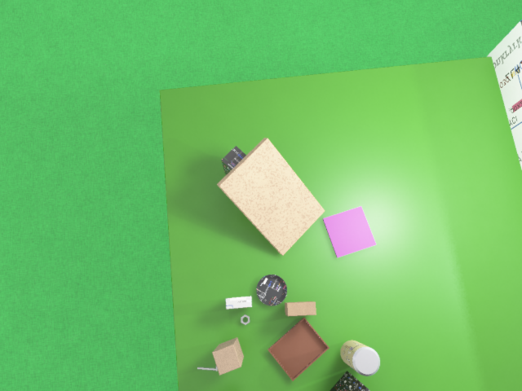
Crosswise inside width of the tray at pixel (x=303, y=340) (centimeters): 7.8
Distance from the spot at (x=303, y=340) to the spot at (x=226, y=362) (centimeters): 21.6
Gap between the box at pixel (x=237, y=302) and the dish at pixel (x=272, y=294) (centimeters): 1.4
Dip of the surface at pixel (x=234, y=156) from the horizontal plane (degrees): 0
